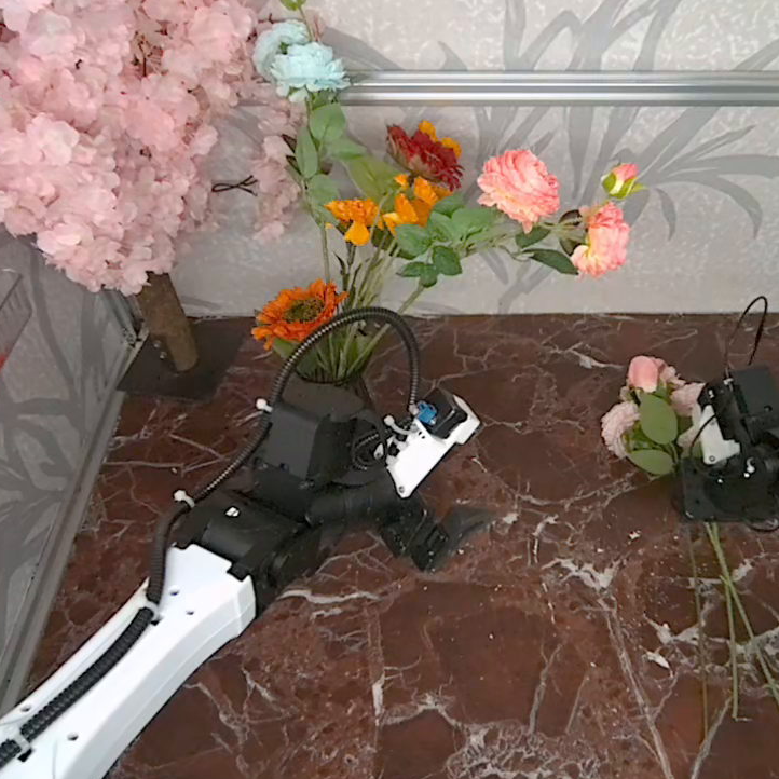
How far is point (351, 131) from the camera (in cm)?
103.4
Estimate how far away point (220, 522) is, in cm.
55.9
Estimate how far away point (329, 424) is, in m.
0.60
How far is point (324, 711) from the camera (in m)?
0.86
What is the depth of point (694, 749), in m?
0.83
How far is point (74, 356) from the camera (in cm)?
113.9
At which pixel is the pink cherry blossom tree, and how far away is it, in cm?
(113, 117), 80.9 cm
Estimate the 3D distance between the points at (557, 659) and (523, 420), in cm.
34.0
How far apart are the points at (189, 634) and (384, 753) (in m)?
0.41
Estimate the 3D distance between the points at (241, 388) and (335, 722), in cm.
50.5
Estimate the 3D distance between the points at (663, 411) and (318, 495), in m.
0.56
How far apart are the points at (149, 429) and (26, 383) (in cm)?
16.4
